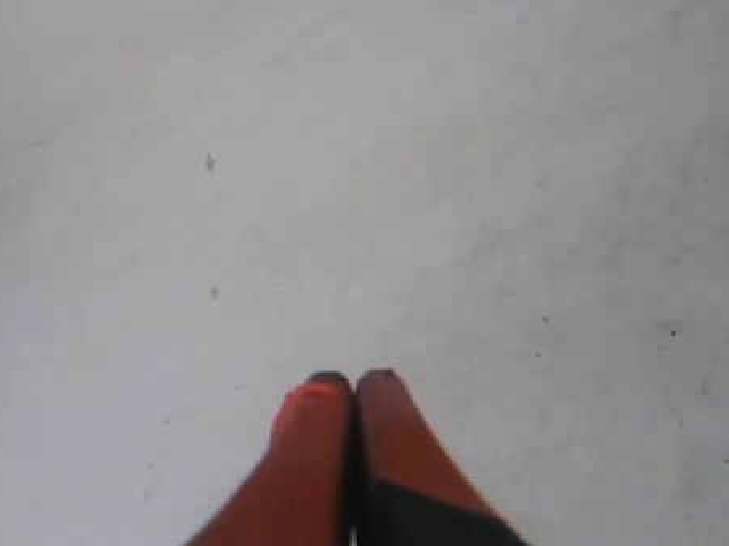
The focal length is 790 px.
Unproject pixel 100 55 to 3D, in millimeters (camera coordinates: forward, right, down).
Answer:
(343, -117, -97)

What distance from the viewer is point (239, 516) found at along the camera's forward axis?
0.079 meters

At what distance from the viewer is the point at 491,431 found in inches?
12.31

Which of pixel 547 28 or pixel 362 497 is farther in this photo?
pixel 547 28

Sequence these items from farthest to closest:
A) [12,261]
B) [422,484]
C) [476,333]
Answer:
1. [12,261]
2. [476,333]
3. [422,484]

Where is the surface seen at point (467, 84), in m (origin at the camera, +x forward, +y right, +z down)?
(0.325, 0.043, -0.079)

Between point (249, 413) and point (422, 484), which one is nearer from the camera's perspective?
point (422, 484)

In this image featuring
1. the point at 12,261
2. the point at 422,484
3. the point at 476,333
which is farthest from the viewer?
the point at 12,261

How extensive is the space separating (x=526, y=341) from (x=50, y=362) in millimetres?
197

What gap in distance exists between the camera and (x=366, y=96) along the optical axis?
12.96 inches

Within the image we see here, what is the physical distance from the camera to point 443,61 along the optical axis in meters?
0.327

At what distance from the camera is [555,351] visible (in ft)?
1.025

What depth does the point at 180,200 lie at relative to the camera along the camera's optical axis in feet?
1.096

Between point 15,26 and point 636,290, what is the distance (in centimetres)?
29.1

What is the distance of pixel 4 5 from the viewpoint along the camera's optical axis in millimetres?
350

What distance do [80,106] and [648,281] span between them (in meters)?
0.249

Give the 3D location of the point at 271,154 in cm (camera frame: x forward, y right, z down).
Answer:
(33.1, -4.0, -5.0)

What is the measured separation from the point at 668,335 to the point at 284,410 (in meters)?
0.152

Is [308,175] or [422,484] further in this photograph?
[308,175]

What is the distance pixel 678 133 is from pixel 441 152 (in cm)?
9.3

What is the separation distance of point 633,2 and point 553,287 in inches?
4.78

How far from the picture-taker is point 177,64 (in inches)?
13.35

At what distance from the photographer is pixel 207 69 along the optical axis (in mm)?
338
